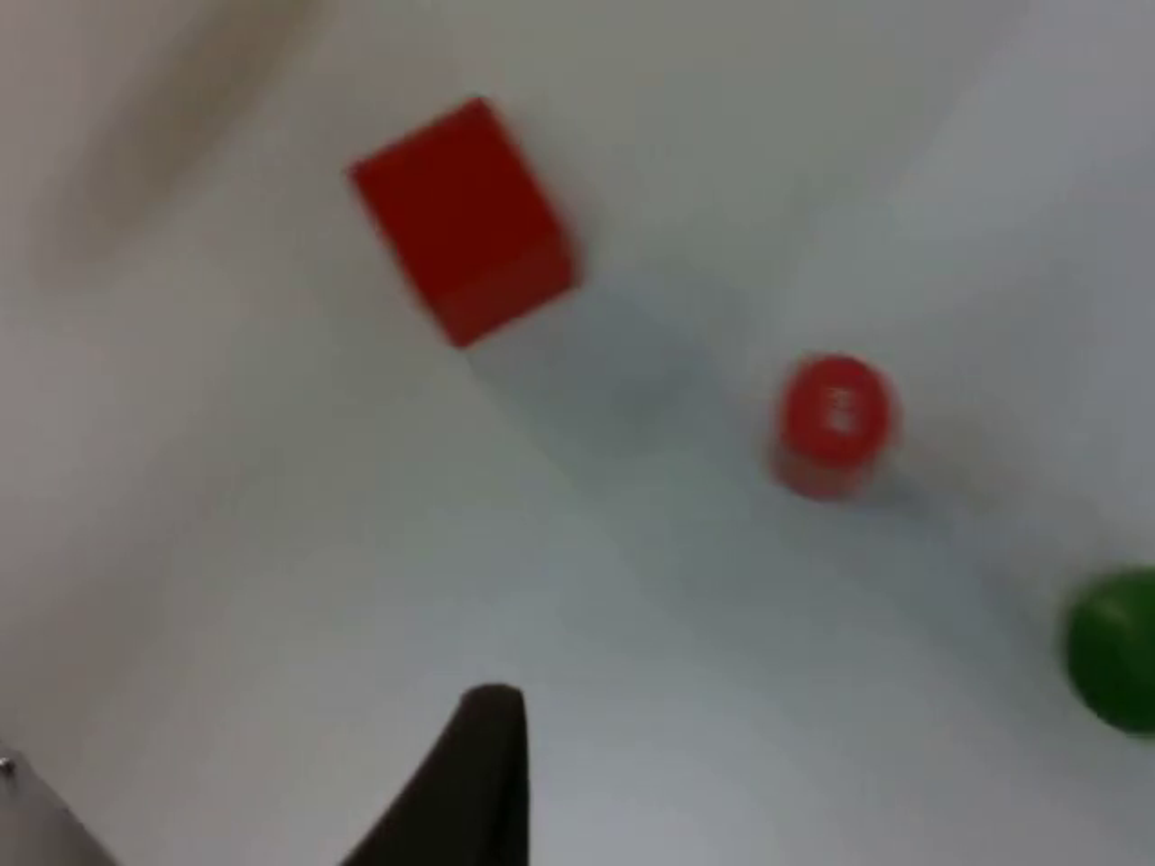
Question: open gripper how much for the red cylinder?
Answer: Roughly 28 millimetres

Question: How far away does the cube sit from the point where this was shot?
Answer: Roughly 306 millimetres

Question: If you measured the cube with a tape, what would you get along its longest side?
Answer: Roughly 64 millimetres

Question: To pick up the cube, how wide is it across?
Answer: Roughly 45 millimetres

